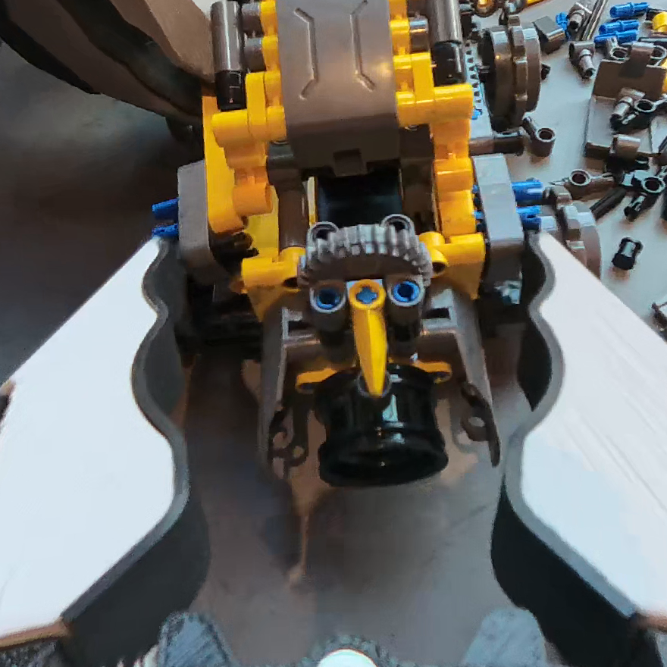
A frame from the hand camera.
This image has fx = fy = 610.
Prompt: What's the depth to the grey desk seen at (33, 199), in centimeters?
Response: 23.1 cm

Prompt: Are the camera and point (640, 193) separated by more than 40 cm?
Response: no

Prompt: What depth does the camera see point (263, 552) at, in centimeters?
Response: 16.7 cm

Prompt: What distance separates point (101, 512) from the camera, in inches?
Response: 2.9 in

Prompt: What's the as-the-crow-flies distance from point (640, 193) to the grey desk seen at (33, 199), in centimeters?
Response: 22.0 cm

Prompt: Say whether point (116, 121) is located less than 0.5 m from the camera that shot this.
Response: yes

